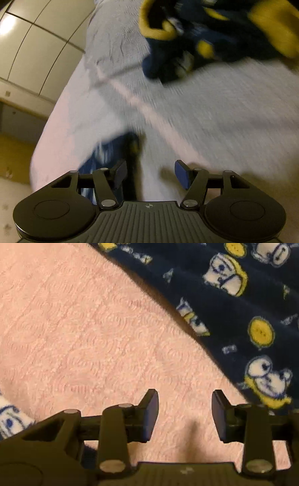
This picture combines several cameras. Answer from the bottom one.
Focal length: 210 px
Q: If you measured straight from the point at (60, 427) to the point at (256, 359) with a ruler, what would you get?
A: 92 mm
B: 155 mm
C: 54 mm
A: B
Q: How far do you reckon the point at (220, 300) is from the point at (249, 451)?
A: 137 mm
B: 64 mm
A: A
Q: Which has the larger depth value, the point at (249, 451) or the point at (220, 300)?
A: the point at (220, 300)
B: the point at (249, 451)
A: A
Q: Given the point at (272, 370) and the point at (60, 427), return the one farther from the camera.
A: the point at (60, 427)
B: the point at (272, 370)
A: B
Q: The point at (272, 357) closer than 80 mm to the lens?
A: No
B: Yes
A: A
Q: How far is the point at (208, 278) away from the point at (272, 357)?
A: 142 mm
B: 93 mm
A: B
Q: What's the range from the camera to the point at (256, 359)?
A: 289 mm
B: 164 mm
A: B
